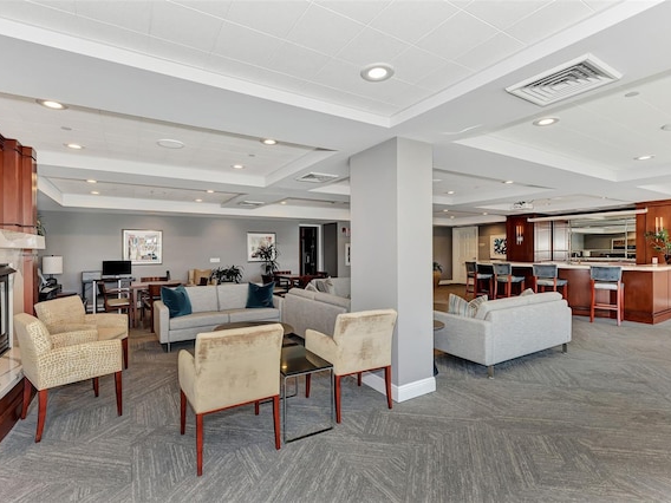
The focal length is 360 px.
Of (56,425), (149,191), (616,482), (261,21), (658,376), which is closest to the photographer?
(261,21)

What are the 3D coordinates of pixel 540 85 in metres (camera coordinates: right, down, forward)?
(1.38, -1.12, 2.49)

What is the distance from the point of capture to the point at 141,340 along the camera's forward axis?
5.54 meters

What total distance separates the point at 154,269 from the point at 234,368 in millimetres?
8114

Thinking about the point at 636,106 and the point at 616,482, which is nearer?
the point at 616,482

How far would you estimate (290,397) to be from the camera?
351 cm

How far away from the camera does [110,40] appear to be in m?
2.01

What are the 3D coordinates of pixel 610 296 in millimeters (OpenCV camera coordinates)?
(5415, 898, 7324)

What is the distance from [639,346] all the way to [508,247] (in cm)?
592

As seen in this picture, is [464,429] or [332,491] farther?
[464,429]

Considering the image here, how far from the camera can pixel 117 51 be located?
2072 mm

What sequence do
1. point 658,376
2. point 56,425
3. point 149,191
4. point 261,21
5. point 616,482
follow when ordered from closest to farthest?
point 261,21 < point 616,482 < point 56,425 < point 658,376 < point 149,191

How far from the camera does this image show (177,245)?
9741mm

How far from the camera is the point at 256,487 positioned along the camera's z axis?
2211 millimetres

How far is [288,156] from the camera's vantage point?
189 inches

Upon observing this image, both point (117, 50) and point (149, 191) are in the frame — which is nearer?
point (117, 50)

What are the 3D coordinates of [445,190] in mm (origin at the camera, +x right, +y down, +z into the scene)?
(2267, -1253, 7537)

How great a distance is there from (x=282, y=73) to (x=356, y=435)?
271 centimetres

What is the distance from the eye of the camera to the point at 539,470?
240 cm

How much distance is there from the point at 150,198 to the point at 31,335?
19.2 ft

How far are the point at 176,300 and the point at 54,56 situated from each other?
3.73 m

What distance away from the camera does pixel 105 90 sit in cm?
239

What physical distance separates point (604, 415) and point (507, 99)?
277 centimetres
